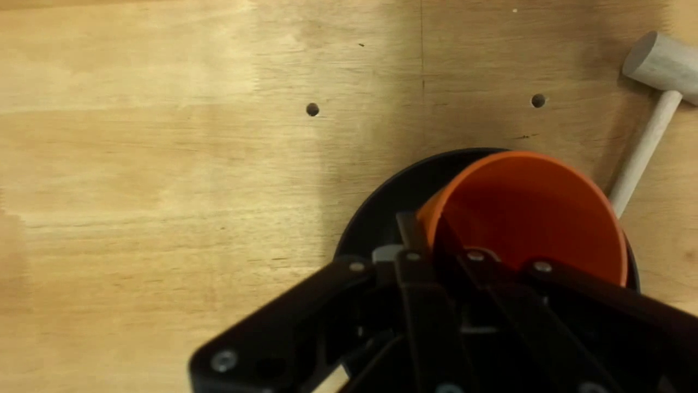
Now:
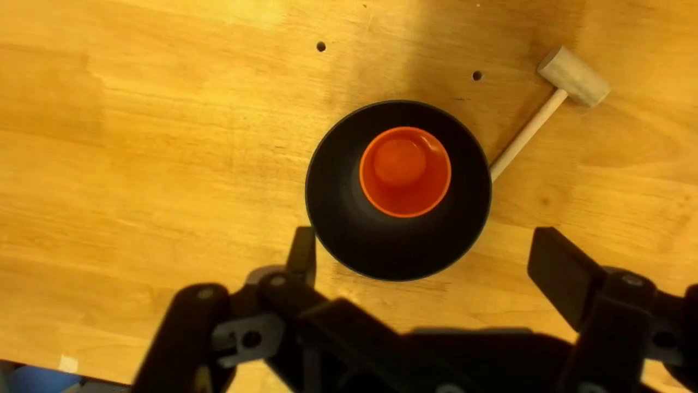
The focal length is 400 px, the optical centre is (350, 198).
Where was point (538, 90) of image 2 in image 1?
[631, 102]
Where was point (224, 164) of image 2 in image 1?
[204, 300]
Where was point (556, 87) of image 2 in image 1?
[660, 90]
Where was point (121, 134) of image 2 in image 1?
[53, 287]
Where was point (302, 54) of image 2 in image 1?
[289, 125]
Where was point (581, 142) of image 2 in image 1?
out of view
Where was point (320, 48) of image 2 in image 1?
[312, 111]
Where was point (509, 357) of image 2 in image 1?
on the gripper
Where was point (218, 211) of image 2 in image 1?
hidden
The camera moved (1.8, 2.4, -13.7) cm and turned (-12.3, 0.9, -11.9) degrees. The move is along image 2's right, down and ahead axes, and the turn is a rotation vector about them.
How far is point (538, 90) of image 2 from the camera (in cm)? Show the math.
Match in image 1: (631, 102)
Lens distortion: small
Corrected for the turn = (631, 102) rotated by (12.3, -0.9, 11.9) degrees = (662, 72)
Parallax in x = 662 - 538 = 124 px
Pixels from centre = 662 - 350 = 312 px
Depth = (focal length · move right - pixels from centre · move ahead) / parallax = (400 · 1.8 - 312 · (-13.7)) / 124 = (720 - (-4274.4)) / 124 = 4994.4 / 124 = 40.3 cm
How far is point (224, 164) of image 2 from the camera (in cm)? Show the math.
Match in image 1: (204, 300)
Lens distortion: small
Corrected for the turn = (204, 300) rotated by (12.3, -0.9, 11.9) degrees = (191, 181)
Parallax in x = 191 - 224 = -33 px
Pixels from centre = 191 - 350 = -159 px
Depth = (focal length · move right - pixels from centre · move ahead) / parallax = (400 · 1.8 - (-159) · (-13.7)) / (-33) = (720 - 2178.3) / (-33) = -1458.3 / (-33) = 44.2 cm
